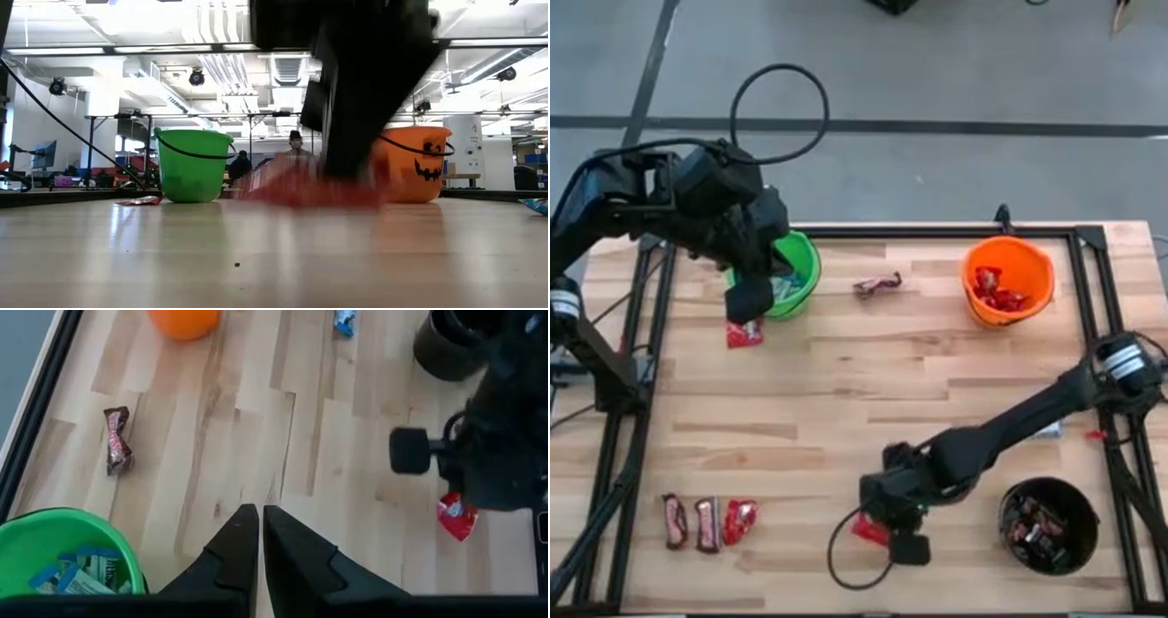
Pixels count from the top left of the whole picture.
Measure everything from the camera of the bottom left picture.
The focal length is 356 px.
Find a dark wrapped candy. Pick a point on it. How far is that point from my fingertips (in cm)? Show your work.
Where the fingertips would meet: at (261, 520), depth ≈ 11.0 cm
Dark wrapped candy: at (117, 439), depth ≈ 48.1 cm
Ahead = object depth − fingertip depth = 48.1 − 11.0 = 37.1 cm
Right of the fingertips ≈ -16.1 cm
Down from the fingertips ≈ -4.4 cm
Straight-line distance = √(ahead² + right² + down²) = √(37.1² + (-16.1)² + (-4.4)²) = 40.7 cm
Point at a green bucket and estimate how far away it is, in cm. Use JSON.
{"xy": [12, 556], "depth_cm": 36.2}
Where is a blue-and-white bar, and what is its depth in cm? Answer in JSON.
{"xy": [345, 310], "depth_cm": 57.0}
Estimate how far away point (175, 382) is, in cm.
53.9
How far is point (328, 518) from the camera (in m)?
0.490
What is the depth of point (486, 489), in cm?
34.8
